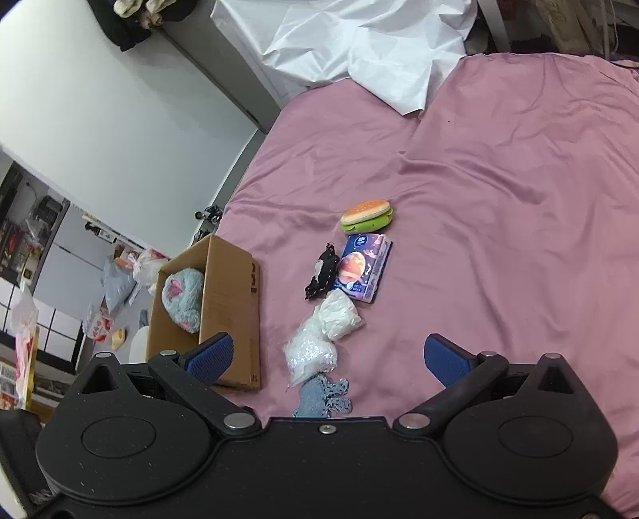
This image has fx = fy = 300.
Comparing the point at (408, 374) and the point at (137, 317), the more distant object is the point at (137, 317).
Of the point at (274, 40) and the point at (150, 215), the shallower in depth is the point at (274, 40).
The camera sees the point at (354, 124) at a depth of 46.0cm.
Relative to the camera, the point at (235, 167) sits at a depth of 155.0cm.
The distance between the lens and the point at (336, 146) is 46.1cm.
